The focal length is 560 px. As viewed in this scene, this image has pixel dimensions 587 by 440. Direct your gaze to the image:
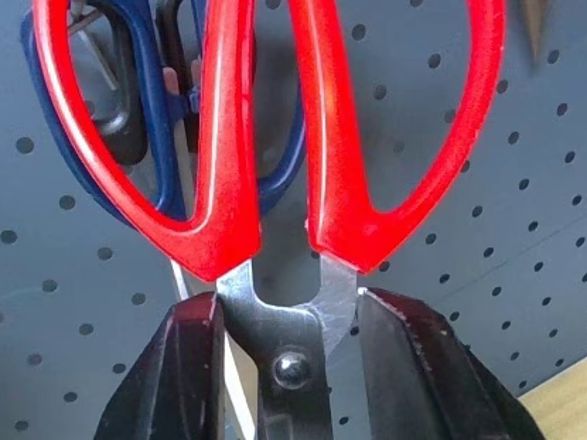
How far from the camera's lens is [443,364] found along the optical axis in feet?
0.26

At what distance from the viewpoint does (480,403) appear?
7.3cm

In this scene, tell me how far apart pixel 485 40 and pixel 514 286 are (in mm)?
198

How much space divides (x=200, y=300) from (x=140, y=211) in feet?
0.06

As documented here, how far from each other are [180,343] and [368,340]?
0.04 m

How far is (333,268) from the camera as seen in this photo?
0.10m

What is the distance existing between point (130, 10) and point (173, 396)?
10.9 cm

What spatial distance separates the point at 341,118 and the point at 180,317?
44mm

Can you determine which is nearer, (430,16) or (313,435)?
(313,435)

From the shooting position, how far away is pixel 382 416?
0.310 feet

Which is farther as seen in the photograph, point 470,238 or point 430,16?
point 470,238

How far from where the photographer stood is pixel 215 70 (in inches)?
3.87

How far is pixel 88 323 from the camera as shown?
0.690 feet

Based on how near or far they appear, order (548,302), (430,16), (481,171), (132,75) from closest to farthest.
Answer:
(132,75), (430,16), (481,171), (548,302)

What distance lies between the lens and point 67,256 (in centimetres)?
19.7

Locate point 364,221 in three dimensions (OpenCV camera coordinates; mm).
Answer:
(12, 0, 101)

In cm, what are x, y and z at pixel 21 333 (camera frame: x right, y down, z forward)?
(-10.4, 4.3, 20.2)

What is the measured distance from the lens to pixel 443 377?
76 millimetres

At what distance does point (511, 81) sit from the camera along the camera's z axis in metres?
0.23

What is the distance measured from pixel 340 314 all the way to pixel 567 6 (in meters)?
0.18

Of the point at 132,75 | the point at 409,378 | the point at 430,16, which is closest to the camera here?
the point at 409,378

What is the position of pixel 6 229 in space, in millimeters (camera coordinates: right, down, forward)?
(-100, 3, 186)

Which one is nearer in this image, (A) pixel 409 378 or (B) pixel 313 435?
(A) pixel 409 378
